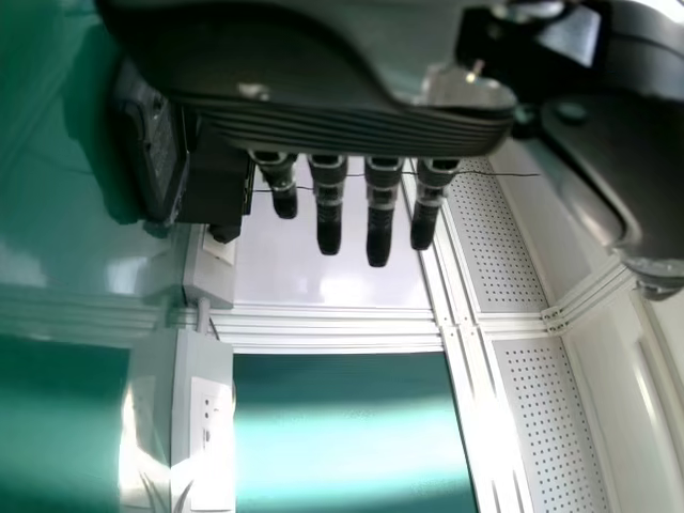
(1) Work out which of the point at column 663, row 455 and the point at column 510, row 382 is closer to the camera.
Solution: the point at column 663, row 455
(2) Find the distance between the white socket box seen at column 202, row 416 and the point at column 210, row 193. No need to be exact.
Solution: 11 inches
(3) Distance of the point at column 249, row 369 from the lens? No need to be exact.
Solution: 24 inches
